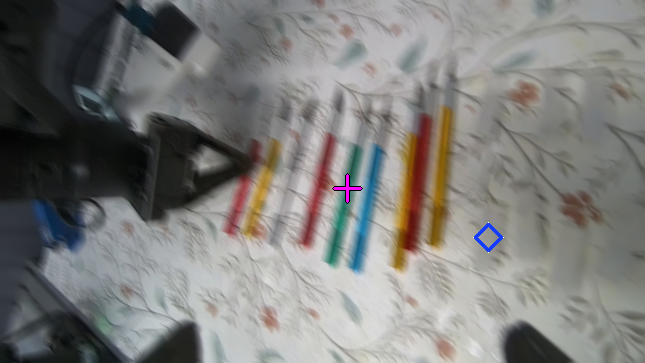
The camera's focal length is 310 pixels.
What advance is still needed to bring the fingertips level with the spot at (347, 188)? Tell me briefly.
Approx. 15.7 cm.
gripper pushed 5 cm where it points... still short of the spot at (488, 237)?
yes
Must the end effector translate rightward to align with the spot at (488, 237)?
yes
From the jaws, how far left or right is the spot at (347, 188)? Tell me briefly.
Something like 1.0 cm to the left.
